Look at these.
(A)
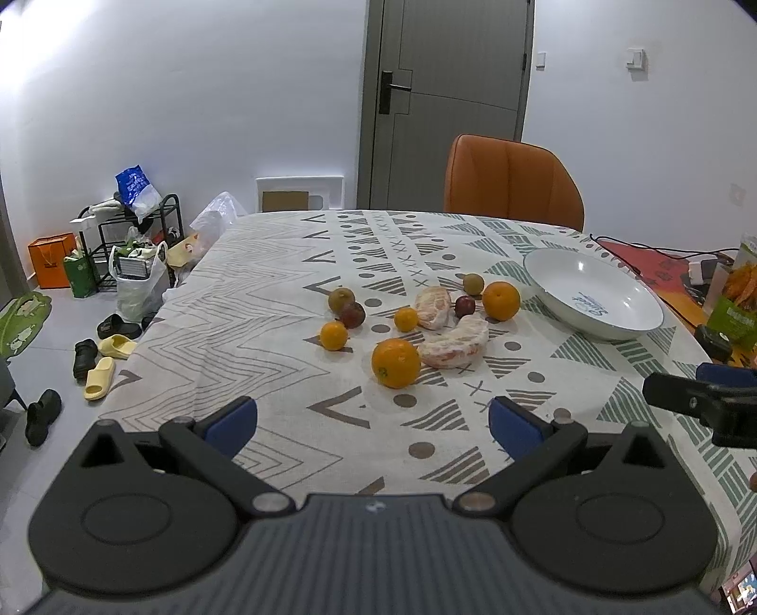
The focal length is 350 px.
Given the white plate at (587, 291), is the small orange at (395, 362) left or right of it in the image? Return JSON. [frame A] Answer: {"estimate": "left"}
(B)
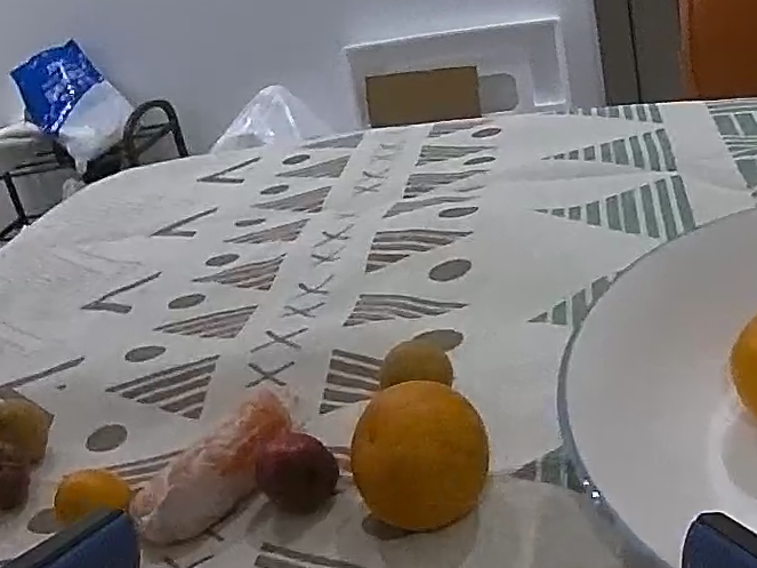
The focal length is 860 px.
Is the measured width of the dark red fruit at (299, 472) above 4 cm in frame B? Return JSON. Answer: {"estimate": false}
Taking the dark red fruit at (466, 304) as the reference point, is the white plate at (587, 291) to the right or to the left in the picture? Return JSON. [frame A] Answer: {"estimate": "right"}
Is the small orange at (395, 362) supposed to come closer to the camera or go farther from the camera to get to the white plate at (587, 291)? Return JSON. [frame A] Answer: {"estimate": "farther"}
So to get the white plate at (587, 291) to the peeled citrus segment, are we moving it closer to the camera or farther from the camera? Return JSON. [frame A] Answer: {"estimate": "closer"}
